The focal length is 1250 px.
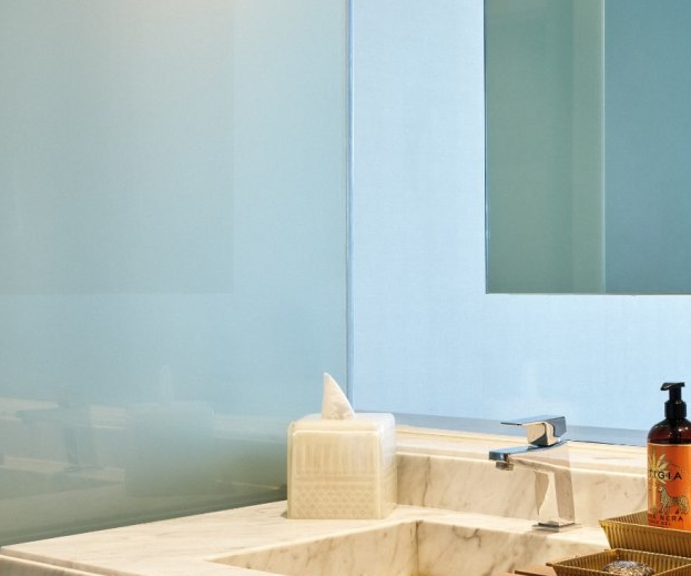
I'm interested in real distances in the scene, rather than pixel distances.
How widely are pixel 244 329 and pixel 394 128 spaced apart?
1.33 ft

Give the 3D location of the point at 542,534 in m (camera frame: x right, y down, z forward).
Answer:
(0.24, 0.30, 1.54)

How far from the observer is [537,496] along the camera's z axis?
5.31ft

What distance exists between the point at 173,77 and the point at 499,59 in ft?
1.60

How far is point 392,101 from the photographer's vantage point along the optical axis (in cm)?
197

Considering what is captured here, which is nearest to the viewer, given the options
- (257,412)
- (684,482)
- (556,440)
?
(684,482)

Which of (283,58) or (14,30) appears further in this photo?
(283,58)

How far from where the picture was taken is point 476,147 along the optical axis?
1888 millimetres

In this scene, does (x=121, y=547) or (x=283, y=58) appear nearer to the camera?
(x=121, y=547)

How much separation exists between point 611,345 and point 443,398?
30 cm

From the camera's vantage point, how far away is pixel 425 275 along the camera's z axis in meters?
1.94

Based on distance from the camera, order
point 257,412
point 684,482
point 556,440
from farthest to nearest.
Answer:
point 257,412 > point 556,440 > point 684,482

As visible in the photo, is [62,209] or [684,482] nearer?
[684,482]

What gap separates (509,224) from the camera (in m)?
1.85

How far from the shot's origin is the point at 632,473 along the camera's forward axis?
157 centimetres

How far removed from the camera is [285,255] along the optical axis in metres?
1.91

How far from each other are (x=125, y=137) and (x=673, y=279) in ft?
2.48

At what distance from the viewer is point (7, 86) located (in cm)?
155

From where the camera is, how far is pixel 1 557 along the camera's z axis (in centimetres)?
142

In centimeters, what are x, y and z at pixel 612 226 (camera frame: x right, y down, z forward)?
(37, -8, 173)

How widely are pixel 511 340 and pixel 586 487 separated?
30cm

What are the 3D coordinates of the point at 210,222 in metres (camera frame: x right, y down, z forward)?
(-0.20, -0.09, 1.80)

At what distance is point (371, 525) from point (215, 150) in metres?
0.58
